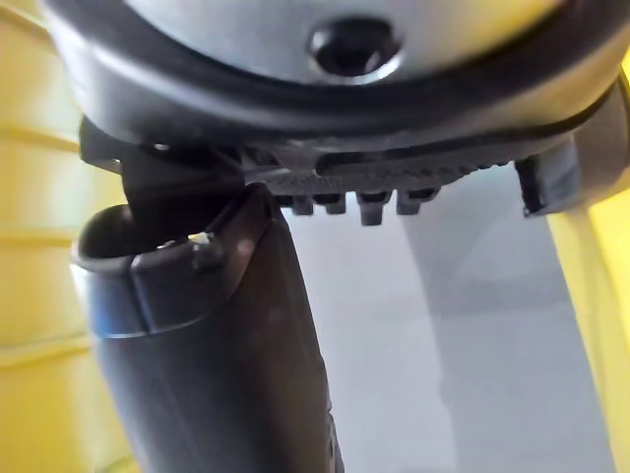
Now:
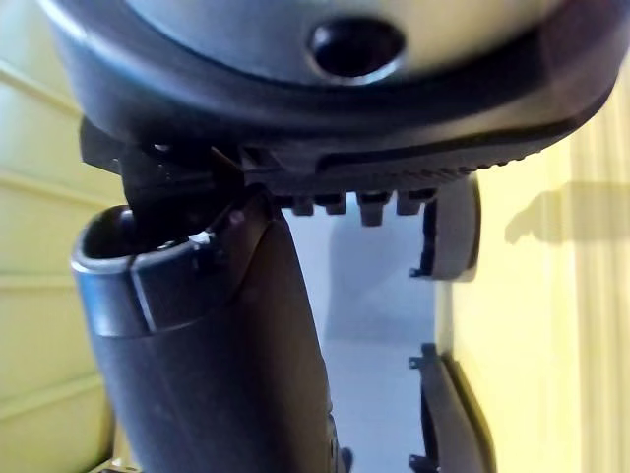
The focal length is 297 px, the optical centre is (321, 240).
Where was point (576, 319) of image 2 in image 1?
out of view
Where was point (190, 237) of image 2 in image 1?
on the gripper
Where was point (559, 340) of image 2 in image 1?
out of view
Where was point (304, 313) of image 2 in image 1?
on the gripper
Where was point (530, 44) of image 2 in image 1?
on the gripper
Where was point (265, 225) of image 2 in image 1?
on the gripper
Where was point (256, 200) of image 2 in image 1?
on the gripper
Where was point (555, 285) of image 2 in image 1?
out of view
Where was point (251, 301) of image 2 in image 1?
on the gripper
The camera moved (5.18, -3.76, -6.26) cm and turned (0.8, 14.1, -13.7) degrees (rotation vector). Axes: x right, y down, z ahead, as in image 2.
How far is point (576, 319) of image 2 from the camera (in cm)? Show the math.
Same point in image 1: out of view, so can't triangulate
Estimated depth ≈ 11.9 cm
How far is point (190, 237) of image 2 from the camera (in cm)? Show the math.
Same point in image 1: it moves with the camera, so can't triangulate
Estimated depth ≈ 5.1 cm
